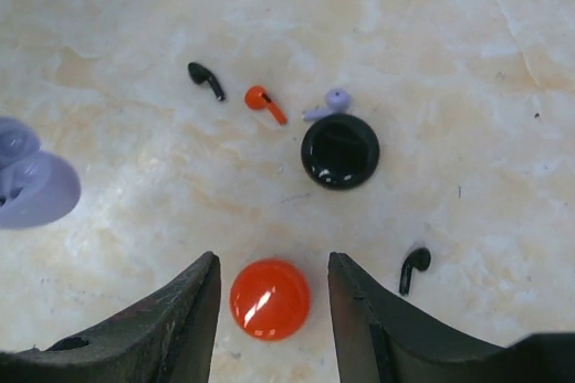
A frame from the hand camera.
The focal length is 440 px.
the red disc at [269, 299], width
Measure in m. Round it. 0.05 metres.
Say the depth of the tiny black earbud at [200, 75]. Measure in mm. 292 millimetres.
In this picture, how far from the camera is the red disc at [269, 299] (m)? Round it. 0.26 metres.
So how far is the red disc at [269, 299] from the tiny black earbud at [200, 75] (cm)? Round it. 16 centimetres.
